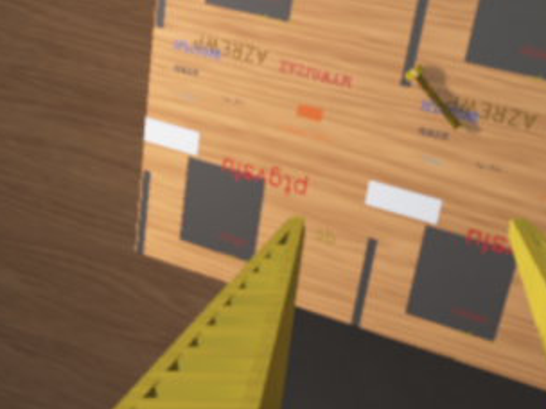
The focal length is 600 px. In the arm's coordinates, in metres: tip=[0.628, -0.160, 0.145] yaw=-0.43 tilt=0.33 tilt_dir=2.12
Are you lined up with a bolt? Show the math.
Bolt: pixel (433, 95)
Where the gripper would land: (467, 122)
Error right in the picture ≈ -0.020 m
Error up in the picture ≈ 0.016 m
Picture right, in the arm's axes = (cos(yaw), sin(yaw)) = (cos(-0.43), sin(-0.43)) = (0.909, -0.417)
Picture up, in the arm's axes = (-sin(yaw), cos(yaw)) = (0.417, 0.909)
Move = error right × picture right + error up × picture up = -0.020 × (0.909, -0.417) + 0.016 × (0.417, 0.909) = (-0.012, 0.023) m
New position = tip + move = (0.628, -0.160) + (-0.012, 0.023) = (0.616, -0.137) m
Length of the move = √((-0.012)² + 0.023²) = 0.026 m
Lined up (within 0.02 m)? 0.026 ≥ 0.02, so no
